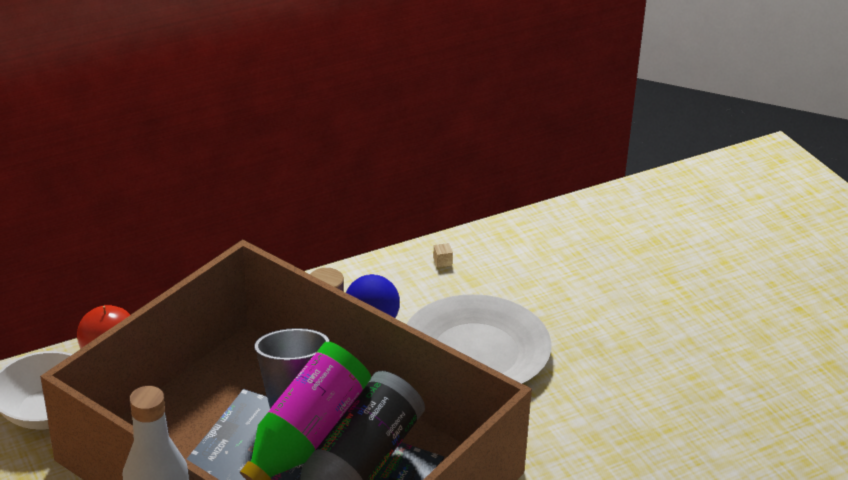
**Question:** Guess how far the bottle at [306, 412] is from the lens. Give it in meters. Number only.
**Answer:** 1.51

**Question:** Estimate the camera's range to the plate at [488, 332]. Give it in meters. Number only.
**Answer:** 1.82

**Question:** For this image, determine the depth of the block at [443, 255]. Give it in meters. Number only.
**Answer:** 1.91

